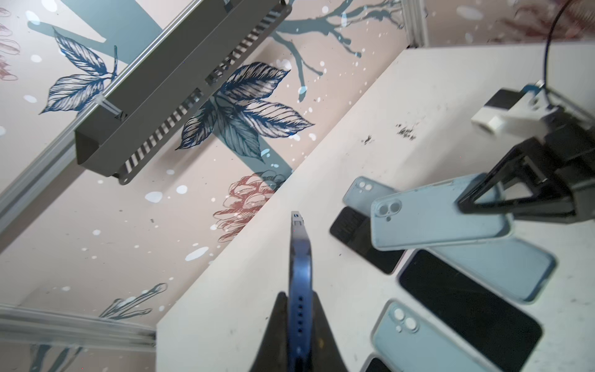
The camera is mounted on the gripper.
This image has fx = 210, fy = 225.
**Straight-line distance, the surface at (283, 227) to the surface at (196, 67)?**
38.1 cm

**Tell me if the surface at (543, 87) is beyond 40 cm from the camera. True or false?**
false

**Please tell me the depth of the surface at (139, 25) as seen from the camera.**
38.4 cm

